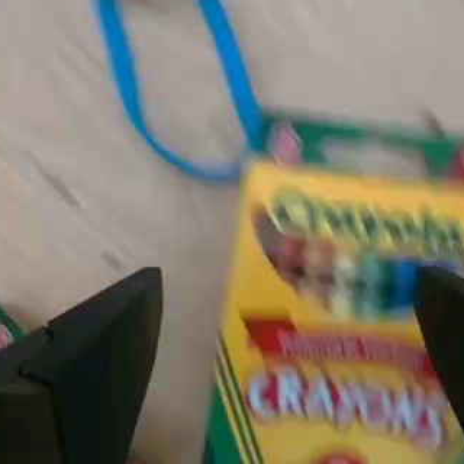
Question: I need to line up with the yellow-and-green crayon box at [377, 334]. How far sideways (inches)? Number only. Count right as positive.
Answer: 1.0

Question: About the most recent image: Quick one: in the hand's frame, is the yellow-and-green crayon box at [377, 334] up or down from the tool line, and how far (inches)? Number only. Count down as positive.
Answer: 0.9

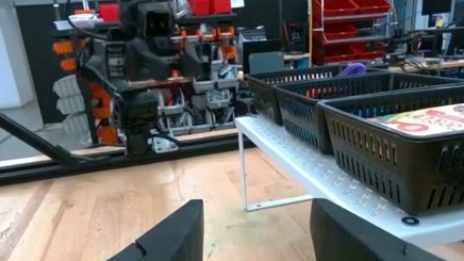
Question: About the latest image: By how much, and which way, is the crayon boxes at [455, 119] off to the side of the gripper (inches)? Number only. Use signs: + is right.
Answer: 5.5

